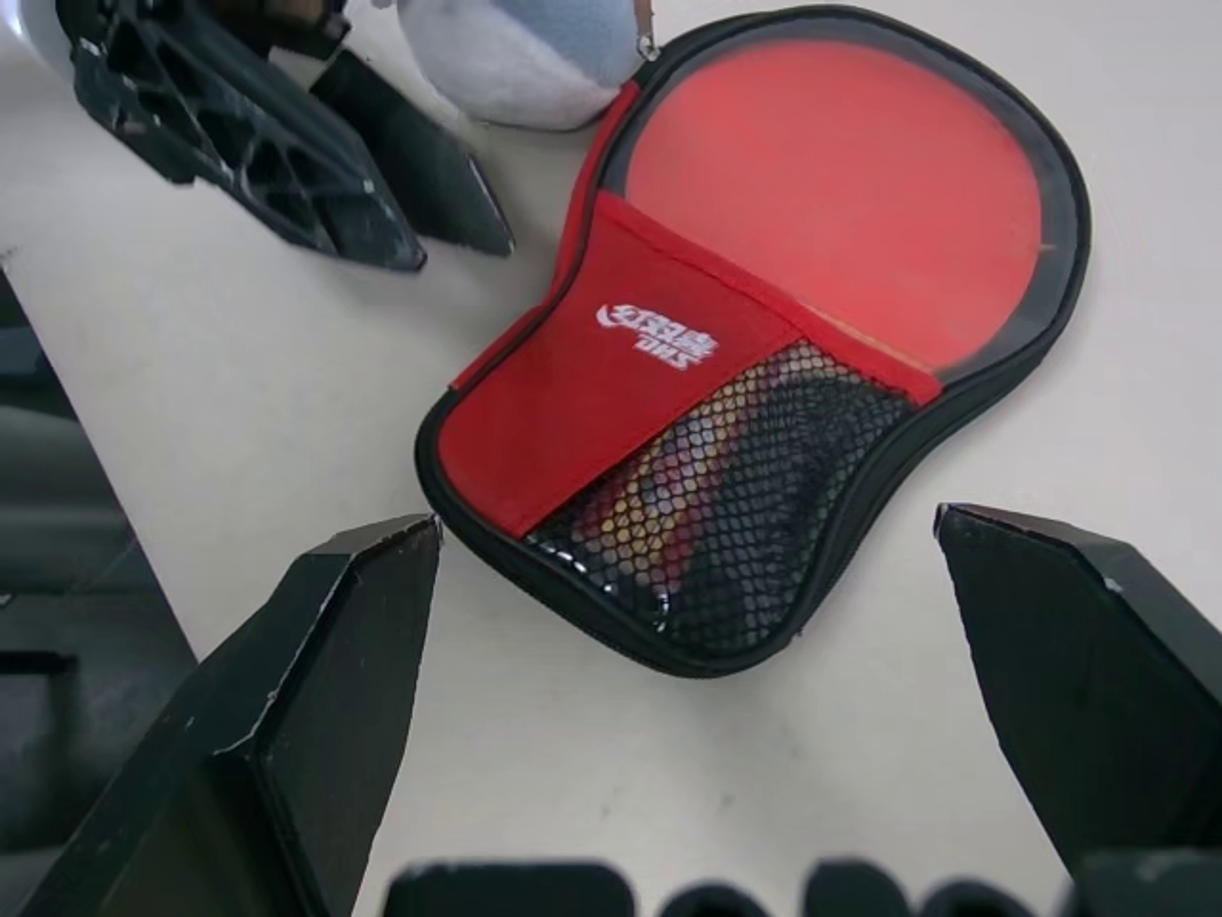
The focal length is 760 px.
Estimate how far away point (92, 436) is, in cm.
22.0
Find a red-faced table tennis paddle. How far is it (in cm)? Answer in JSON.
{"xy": [711, 457], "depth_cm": 19.5}
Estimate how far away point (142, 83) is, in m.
0.15
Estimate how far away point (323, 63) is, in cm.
20.2
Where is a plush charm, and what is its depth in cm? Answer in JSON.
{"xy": [548, 77], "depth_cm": 22.7}
